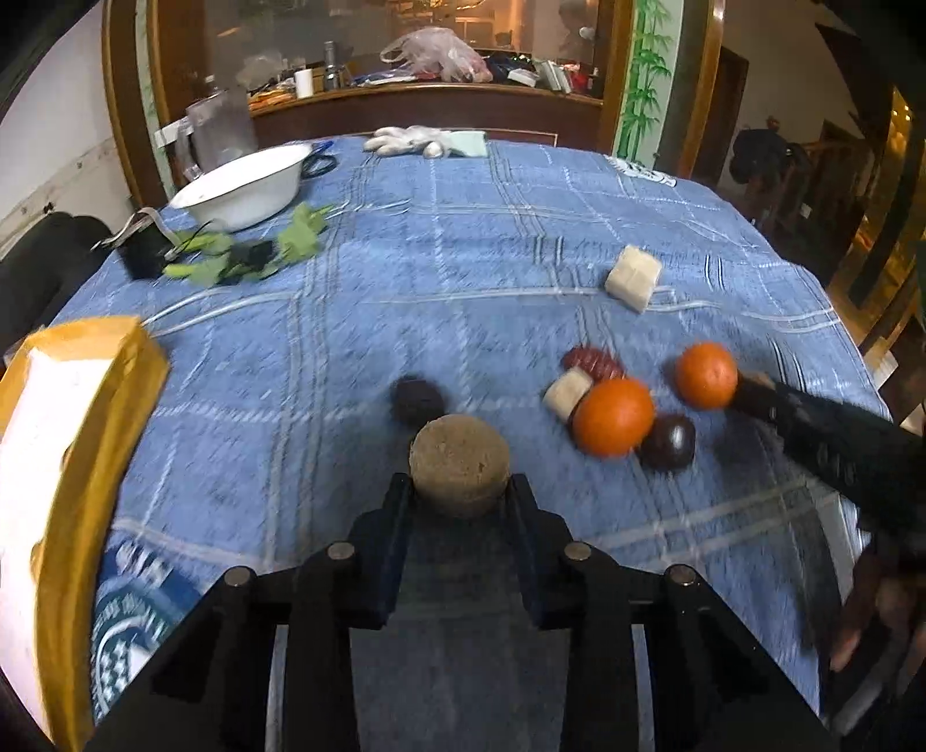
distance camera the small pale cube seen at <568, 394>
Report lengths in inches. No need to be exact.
Approximately 6 in.
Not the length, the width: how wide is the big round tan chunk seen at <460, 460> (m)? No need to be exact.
Approximately 0.03 m.
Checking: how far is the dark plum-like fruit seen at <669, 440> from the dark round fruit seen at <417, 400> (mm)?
Approximately 106 mm.
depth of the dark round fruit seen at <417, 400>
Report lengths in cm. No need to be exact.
Approximately 14 cm.
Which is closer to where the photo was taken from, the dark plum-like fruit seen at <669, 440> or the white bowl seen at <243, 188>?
The dark plum-like fruit.
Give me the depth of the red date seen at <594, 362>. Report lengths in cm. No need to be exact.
Approximately 16 cm.
